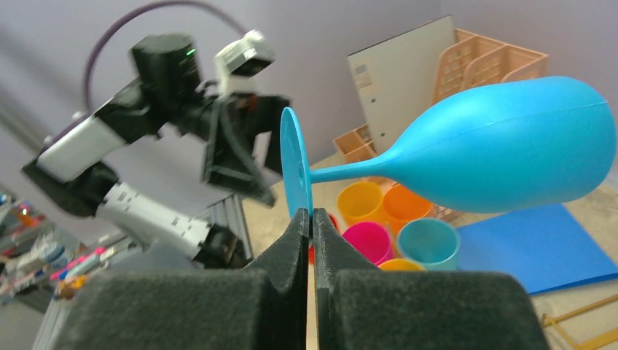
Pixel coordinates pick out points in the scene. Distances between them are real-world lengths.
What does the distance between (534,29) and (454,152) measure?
638 millimetres

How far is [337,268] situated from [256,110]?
33.3cm

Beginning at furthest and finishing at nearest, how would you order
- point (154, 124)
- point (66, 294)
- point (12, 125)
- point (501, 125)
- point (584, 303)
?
point (66, 294) → point (12, 125) → point (584, 303) → point (154, 124) → point (501, 125)

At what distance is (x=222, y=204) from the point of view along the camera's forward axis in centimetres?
95.5

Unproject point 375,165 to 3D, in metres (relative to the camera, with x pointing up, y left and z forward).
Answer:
(0.008, -0.034, 0.177)

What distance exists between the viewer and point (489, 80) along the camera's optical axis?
59.7 cm

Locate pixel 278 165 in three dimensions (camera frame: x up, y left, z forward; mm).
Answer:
(19, 50, 431)

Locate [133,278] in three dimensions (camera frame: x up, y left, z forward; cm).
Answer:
(-1.1, 2.0, 3.4)

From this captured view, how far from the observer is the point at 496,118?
0.527ft

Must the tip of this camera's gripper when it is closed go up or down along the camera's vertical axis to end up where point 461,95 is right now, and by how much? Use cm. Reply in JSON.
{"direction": "up", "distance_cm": 6.3}

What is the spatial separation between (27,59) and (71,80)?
0.074m

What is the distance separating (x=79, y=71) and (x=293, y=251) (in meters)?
0.799

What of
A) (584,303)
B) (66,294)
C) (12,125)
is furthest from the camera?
(66,294)

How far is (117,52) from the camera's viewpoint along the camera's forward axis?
2.200 feet

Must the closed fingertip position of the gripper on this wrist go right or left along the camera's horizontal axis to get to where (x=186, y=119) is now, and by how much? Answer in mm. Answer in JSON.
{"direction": "left", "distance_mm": 158}

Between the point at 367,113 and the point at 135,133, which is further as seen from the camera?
the point at 367,113

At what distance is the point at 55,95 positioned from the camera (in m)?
0.675

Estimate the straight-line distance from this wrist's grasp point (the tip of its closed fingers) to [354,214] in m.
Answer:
0.472

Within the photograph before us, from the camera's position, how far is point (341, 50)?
820 millimetres

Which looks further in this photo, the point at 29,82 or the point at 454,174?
the point at 29,82

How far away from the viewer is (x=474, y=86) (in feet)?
1.915

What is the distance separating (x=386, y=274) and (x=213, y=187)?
0.340 meters

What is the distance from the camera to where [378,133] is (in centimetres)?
74.6

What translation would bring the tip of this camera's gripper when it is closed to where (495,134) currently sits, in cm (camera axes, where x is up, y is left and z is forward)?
(3.8, -9.3, 0.9)

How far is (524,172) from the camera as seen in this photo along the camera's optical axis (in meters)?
0.160

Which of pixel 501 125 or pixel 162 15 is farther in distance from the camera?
pixel 162 15

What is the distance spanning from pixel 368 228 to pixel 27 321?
4.775 feet
